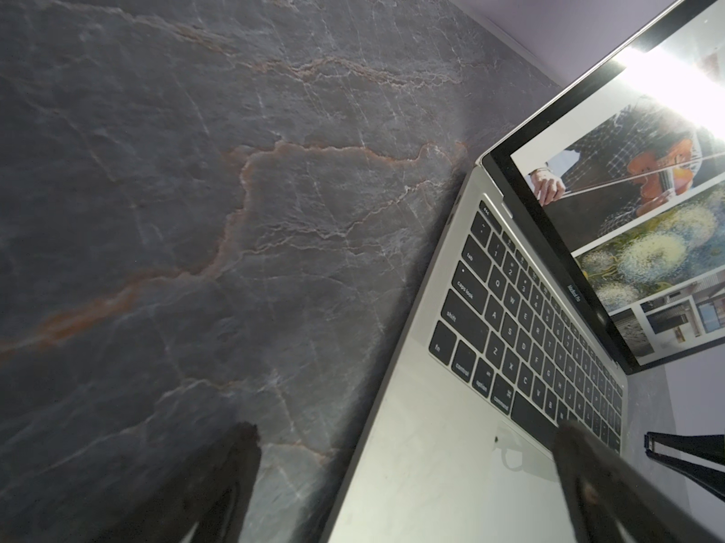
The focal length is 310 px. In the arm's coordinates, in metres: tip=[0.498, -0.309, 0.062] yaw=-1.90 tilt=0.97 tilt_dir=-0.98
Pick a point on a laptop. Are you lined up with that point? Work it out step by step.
Laptop: pixel (515, 357)
Where the gripper would land if it went straight down: (337, 420)
Error right in the picture: about 0.128 m
Error up in the picture: about 0.022 m
Picture right, in the arm's axes = (cos(yaw), sin(yaw)) = (cos(-1.90), sin(-1.90)) = (-0.323, -0.946)
Picture up, in the arm's axes = (-sin(yaw), cos(yaw)) = (0.946, -0.323)
Move = error right * picture right + error up * picture up = 0.128 * (-0.323, -0.946) + 0.022 * (0.946, -0.323) = (-0.021, -0.128) m
New position = tip + move = (0.498, -0.309) + (-0.021, -0.128) = (0.477, -0.437) m
Length of the move = sqrt((-0.021)^2 + (-0.128)^2) = 0.130 m
Lined up (within 0.02 m)? 0.130 >= 0.02, so no
